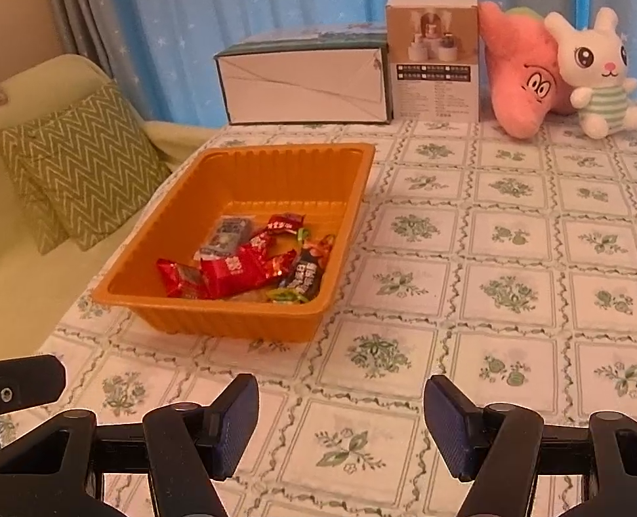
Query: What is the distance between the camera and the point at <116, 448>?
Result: 0.083 metres
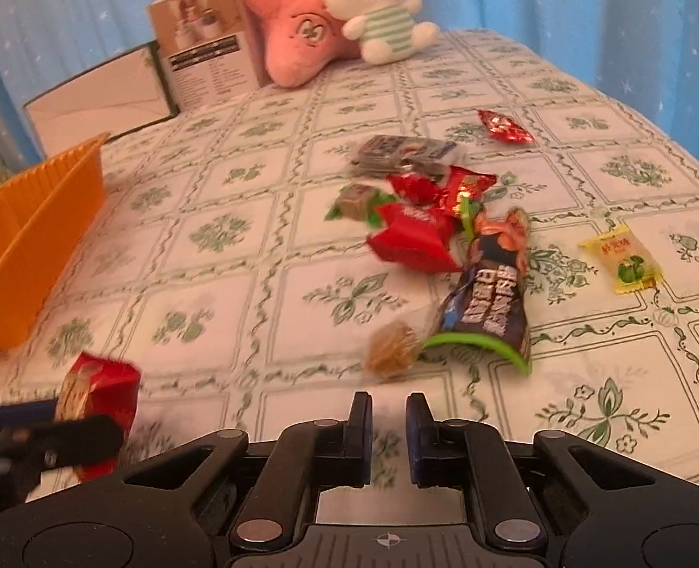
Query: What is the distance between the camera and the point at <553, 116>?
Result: 0.342 metres
